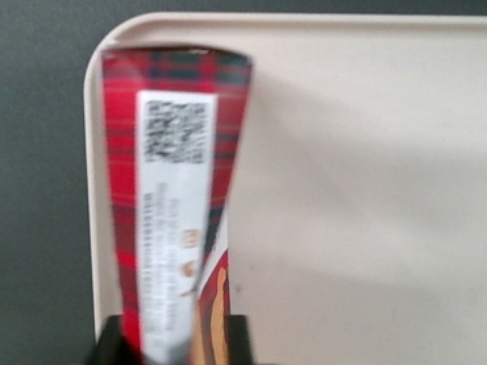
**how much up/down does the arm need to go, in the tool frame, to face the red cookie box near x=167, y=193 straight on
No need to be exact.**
5 cm up

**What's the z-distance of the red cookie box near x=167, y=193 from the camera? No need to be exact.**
14 cm

